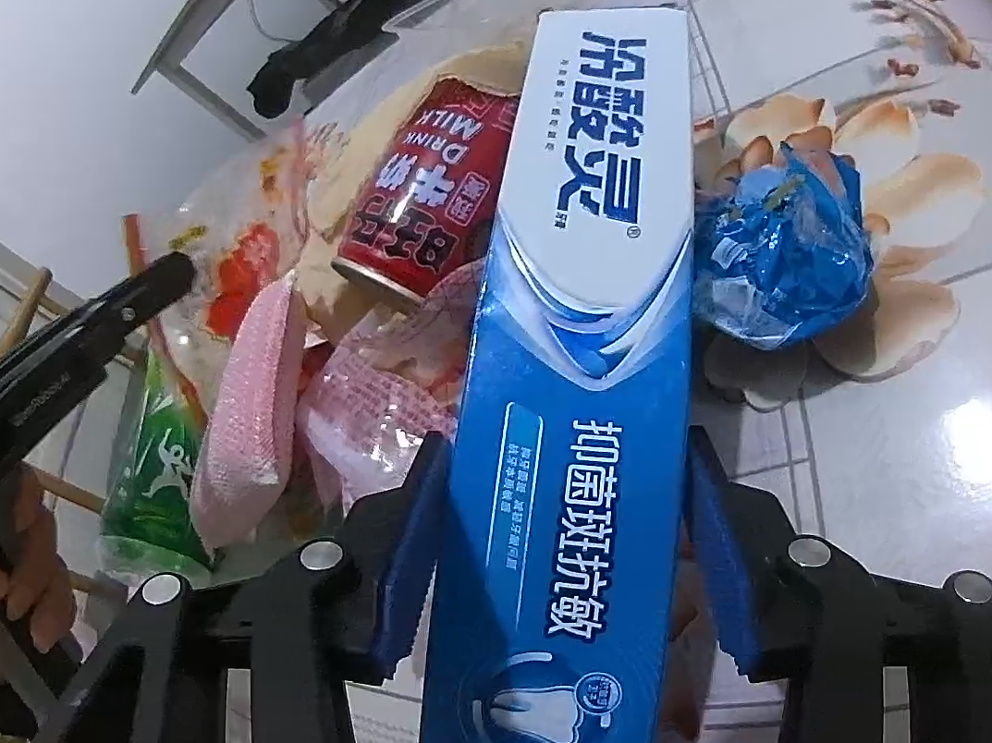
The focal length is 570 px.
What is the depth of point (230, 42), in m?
1.301
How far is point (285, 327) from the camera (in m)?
0.205
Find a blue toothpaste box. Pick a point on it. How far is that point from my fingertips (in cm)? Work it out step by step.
Where the fingertips would meet: pixel (579, 466), depth ≈ 12.9 cm
Blue toothpaste box: pixel (553, 590), depth ≈ 10.9 cm
Forward = object depth − fingertip depth = 10.9 − 12.9 = -2.0 cm
Right of the fingertips ≈ -0.6 cm
Down from the fingertips ≈ 2.2 cm
Total distance = √(forward² + right² + down²) = √((-2.0)² + (-0.6)² + 2.2²) = 3.0 cm
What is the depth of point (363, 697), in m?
0.164
